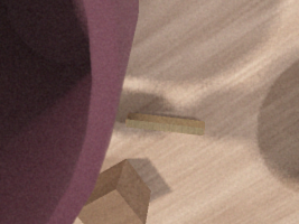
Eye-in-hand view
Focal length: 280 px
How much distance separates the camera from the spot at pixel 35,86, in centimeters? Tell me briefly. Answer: The camera sees the spot at pixel 35,86 at a depth of 11.4 cm.
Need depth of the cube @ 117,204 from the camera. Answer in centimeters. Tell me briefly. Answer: The cube @ 117,204 lies at roughly 13.8 cm from the camera.
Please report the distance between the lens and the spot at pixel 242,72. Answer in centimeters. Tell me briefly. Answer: The estimated depth of the spot at pixel 242,72 from the camera is 12.9 cm.
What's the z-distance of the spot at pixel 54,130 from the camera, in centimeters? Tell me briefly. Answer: From the lens, the spot at pixel 54,130 is about 8.4 cm away.
